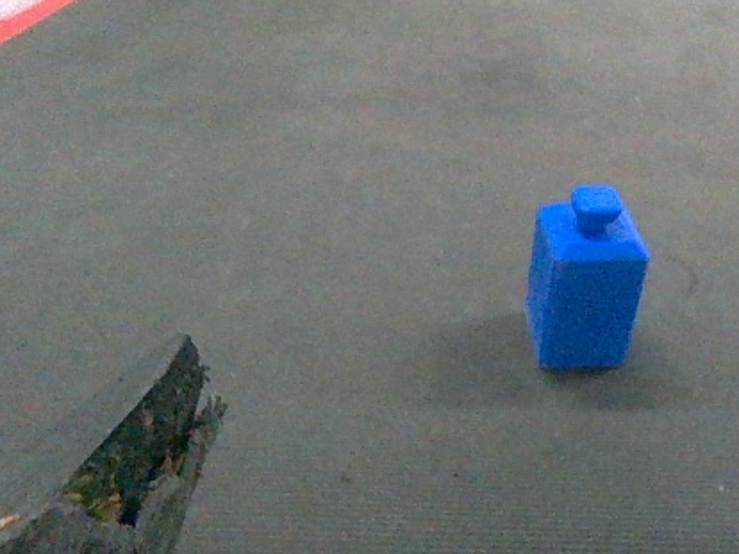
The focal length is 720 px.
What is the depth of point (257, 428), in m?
0.33
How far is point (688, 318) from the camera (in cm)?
40.1
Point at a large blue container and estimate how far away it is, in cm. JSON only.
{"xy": [589, 254], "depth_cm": 32.9}
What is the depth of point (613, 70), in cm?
75.4
